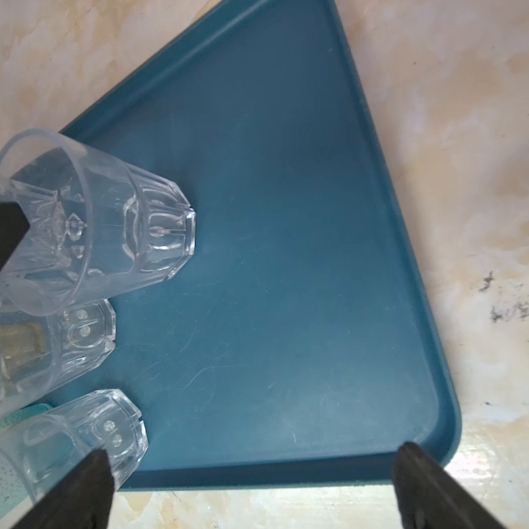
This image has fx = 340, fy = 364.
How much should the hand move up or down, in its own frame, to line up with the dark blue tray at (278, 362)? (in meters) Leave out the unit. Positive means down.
0.054
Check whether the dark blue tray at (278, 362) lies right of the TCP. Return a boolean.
True
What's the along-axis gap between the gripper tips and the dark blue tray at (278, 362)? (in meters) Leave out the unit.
0.106
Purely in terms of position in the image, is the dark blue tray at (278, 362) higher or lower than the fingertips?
Higher
